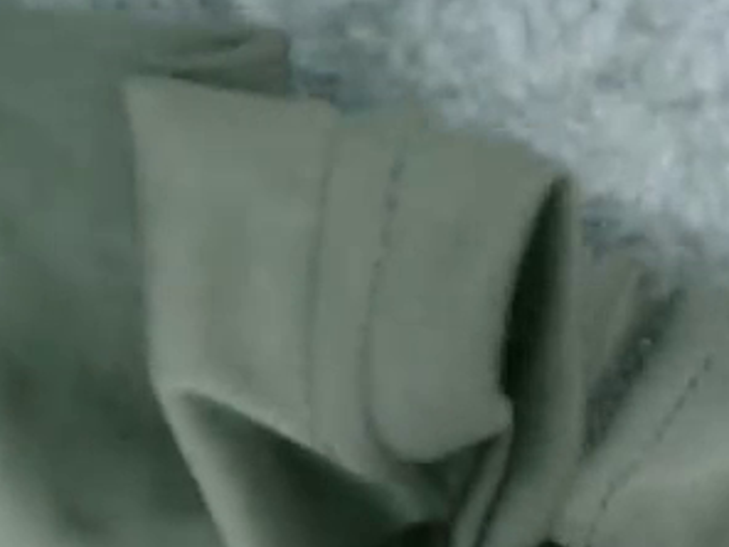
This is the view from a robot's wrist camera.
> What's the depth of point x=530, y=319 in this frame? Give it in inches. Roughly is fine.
4
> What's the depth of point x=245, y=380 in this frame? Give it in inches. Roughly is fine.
5
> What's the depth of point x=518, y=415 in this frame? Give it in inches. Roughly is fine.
5
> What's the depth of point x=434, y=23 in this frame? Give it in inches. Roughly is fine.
4
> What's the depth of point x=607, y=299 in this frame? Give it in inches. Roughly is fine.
4
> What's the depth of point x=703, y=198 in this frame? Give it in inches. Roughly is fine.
4
